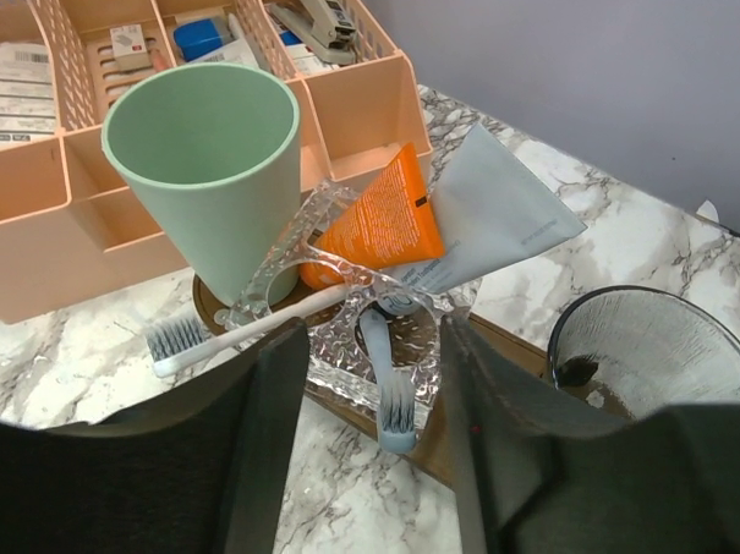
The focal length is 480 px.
Judging by the photo, is the peach organizer at (80, 239) more to the left or more to the right than the orange tube at (387, 229)?
left
Would the toothbrush at (184, 336) need to be nudged right or left to be horizontally centred in the image?
right
To end up at the toothbrush at (184, 336), does the peach organizer at (80, 239) have to move farther from the camera or closer to it?
closer
Toward the orange tube at (387, 229) in the image: is the toothbrush at (184, 336) moved up or down?
up
For the peach organizer at (80, 239) to reach the toothbrush at (184, 336), which vertical direction in the image does it need to move?
down
